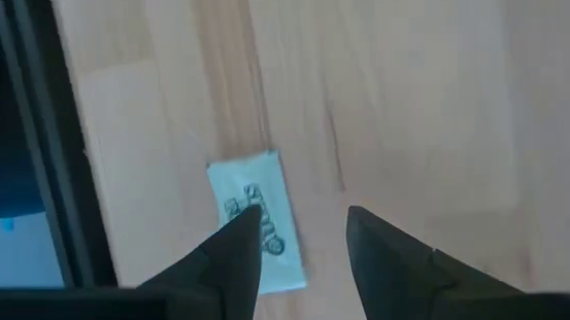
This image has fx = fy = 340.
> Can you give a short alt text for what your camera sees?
A pale packet with a dark printed design lies on a light wooden surface beside a black frame, with dark gripper fingers in the foreground.
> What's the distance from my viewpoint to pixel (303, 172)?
~137 millimetres.
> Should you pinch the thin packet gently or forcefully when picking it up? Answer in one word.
Gently
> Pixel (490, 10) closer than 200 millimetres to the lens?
Yes.
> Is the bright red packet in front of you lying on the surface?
There is a packet lying on the surface, but it's pale blue rather than bright red.
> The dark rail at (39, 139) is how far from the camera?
~139 millimetres.
